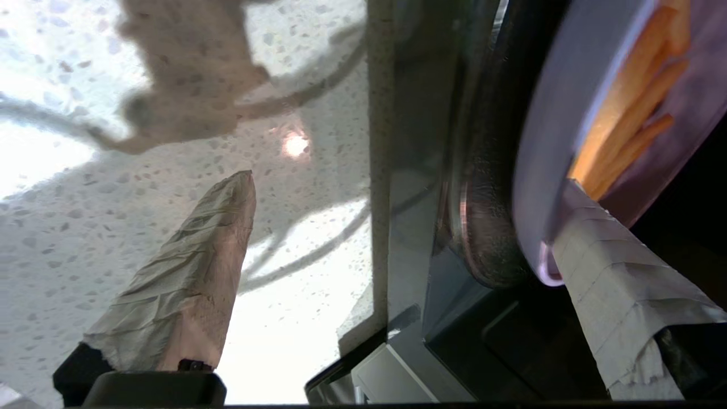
What's the additional depth of pixel (330, 51) compared with pixel (86, 171)?
A) 0.027m B) 0.049m
A
Where along the depth axis is pixel (155, 174), counting from the camera?
A) 0.126m B) 0.870m C) 0.239m D) 0.456m
A
Which one is closer to the lens, pixel (628, 242) or pixel (274, 353), in this image?
A) pixel (274, 353) B) pixel (628, 242)
B
I'd like the distance from the camera to pixel (78, 108).
A) 0.066m B) 0.160m C) 0.249m D) 0.103m
D
